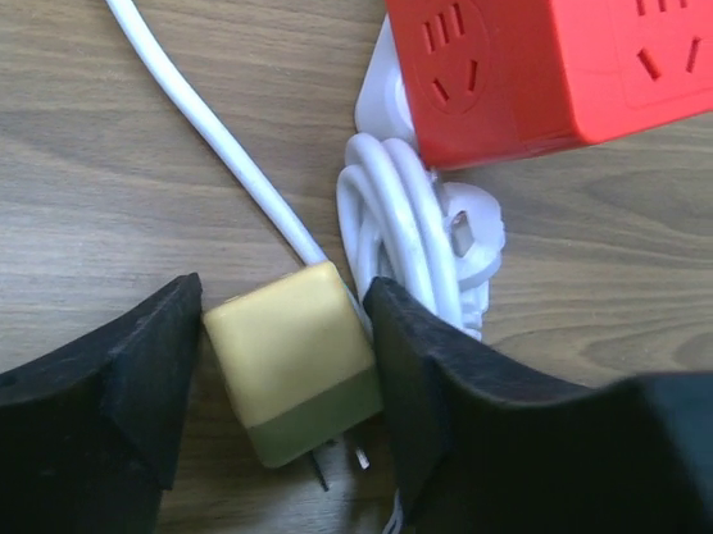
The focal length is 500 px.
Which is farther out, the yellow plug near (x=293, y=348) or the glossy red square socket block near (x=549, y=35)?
The yellow plug, by depth.

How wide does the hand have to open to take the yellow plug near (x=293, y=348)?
Somewhere near 3.8 centimeters.

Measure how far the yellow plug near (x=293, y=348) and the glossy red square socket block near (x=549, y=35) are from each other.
Just about 9.1 centimeters.

